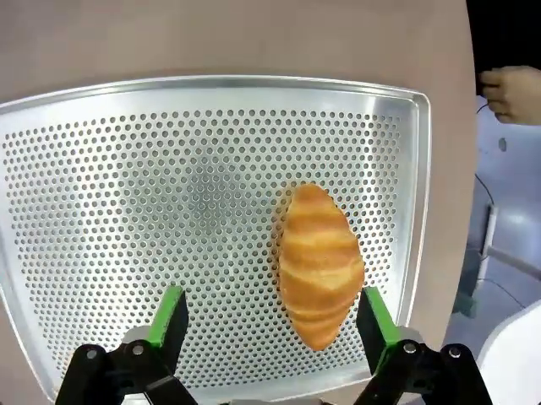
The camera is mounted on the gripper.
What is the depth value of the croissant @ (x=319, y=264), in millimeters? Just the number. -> 209
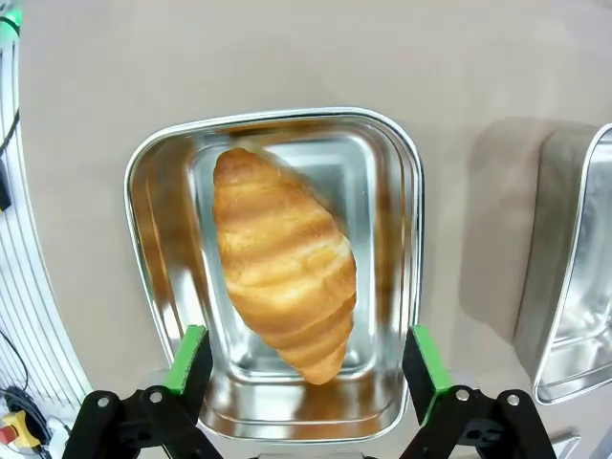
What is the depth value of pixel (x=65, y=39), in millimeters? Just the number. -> 163
